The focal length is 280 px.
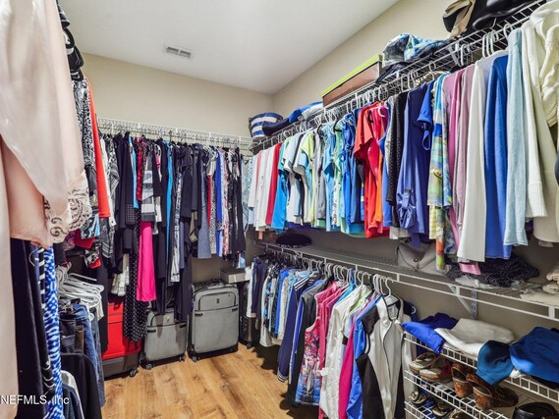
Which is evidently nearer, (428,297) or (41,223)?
(41,223)

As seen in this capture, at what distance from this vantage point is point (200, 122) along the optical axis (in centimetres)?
303

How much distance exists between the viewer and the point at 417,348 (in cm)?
151

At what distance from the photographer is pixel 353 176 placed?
162 cm

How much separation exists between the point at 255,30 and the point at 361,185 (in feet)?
5.09

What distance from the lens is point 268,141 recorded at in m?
3.00

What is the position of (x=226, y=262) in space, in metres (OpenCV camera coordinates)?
(-0.58, 0.58, 3.09)

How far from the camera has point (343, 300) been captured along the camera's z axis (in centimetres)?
167

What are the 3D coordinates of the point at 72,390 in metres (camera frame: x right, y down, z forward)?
(-0.63, 0.55, 0.84)

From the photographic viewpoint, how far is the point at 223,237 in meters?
2.61

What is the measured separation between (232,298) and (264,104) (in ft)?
7.51

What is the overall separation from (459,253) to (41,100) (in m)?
1.27

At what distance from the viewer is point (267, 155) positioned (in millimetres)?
2424

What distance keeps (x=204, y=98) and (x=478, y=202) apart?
2.79 metres

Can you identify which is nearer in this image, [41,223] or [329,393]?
[41,223]

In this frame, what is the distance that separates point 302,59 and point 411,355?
253 centimetres

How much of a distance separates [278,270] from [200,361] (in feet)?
3.64

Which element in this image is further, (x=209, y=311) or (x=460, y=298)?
(x=209, y=311)

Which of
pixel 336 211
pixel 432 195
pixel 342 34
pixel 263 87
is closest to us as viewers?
pixel 432 195

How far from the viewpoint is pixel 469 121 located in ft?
3.60

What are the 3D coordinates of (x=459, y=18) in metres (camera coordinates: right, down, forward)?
(0.81, -0.86, 1.28)

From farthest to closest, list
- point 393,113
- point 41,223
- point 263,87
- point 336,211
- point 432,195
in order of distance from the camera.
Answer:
1. point 263,87
2. point 336,211
3. point 393,113
4. point 432,195
5. point 41,223

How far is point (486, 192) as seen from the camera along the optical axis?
3.44 feet
